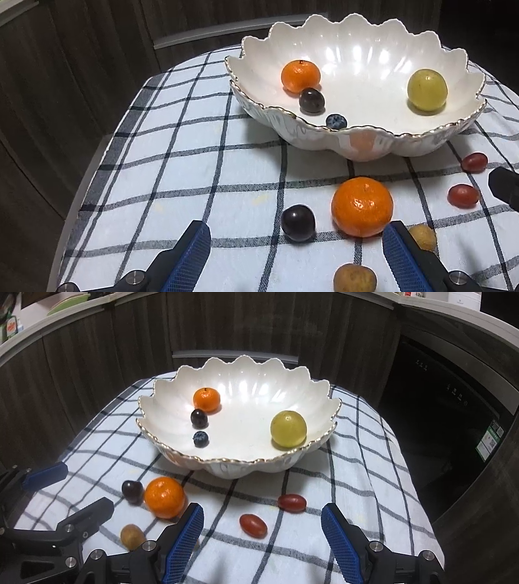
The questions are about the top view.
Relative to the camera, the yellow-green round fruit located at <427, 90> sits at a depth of 26 centimetres.
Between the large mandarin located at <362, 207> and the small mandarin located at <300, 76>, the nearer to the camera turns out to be the large mandarin.
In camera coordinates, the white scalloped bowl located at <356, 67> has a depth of 36 centimetres.
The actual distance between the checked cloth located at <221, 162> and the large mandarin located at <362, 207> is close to 14 centimetres.
